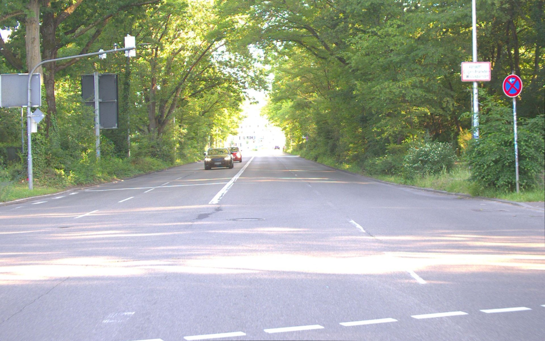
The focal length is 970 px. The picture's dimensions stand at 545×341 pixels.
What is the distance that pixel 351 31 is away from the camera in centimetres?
4939

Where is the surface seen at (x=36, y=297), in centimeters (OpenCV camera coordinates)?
(-253, 140, 1053)

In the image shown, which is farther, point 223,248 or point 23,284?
point 223,248

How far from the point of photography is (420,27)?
43443mm

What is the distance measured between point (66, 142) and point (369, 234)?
29668 millimetres

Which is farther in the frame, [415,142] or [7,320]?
[415,142]

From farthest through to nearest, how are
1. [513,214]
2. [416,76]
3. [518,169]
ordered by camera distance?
[416,76] → [518,169] → [513,214]

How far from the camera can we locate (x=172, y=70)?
78902 millimetres

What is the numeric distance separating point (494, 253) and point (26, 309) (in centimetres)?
693

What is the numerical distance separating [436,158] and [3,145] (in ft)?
107

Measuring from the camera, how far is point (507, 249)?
14.4m

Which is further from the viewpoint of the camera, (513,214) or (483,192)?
(483,192)

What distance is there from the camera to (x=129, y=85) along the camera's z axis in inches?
2665

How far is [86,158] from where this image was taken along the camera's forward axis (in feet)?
143

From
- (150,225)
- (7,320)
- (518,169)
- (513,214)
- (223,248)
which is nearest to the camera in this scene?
(7,320)

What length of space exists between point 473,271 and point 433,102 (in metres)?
30.2

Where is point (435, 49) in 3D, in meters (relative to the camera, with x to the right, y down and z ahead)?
(7.02, -5.01, 41.59)

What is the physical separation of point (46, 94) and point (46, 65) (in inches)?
42.9

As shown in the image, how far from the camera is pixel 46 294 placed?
35.2 feet

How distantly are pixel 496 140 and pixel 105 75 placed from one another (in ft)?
104

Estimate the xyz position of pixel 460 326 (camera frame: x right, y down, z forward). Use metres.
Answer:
(1.63, 1.36, 8.33)

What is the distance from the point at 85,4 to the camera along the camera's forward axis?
148ft

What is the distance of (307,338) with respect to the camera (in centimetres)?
785
